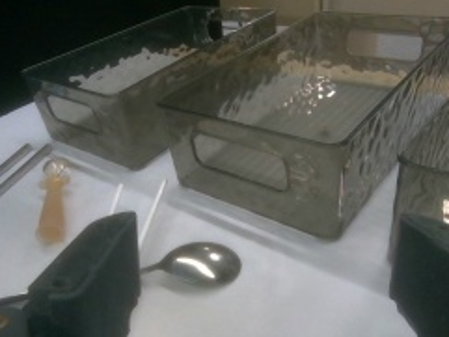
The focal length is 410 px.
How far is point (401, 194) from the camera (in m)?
0.220
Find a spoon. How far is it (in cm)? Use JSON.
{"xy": [204, 263], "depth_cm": 26.8}
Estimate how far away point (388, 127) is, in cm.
28.7
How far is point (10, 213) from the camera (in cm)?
35.3
